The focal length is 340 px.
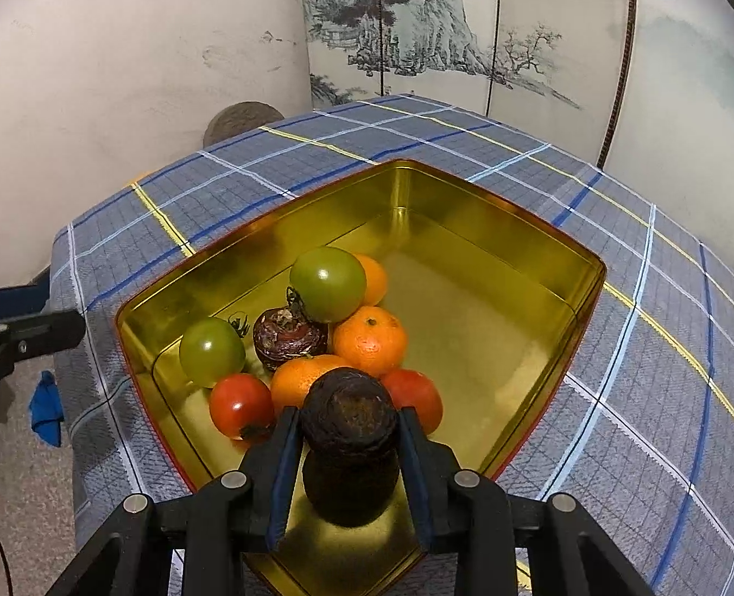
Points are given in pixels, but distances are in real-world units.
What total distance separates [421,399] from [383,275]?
81mm

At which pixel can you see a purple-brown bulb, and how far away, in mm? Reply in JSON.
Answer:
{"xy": [289, 337], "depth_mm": 160}

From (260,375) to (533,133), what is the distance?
1.03 m

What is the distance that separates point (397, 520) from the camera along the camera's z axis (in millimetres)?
120

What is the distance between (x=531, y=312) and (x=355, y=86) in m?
1.51

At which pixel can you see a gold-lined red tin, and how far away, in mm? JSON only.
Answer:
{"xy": [457, 207], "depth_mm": 240}

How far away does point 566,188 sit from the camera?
352mm

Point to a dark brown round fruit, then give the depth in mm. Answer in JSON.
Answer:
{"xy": [349, 405], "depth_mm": 106}

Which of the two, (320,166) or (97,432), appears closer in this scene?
(97,432)

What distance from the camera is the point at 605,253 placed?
261 mm

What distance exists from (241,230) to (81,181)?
1533 mm

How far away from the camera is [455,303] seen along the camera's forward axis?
8.18 inches

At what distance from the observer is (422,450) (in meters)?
0.09

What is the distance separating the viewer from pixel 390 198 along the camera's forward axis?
10.50 inches

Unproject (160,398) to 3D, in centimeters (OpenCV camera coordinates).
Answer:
(-10.8, 5.1, 14.5)

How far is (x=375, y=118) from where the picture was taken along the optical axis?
490 mm

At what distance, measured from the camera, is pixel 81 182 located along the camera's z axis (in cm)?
101.7

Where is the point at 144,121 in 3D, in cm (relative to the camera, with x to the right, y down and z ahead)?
(-96.4, -82.2, 109.2)

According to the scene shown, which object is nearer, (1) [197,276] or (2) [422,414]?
(2) [422,414]

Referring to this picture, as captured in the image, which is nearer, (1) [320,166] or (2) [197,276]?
(2) [197,276]
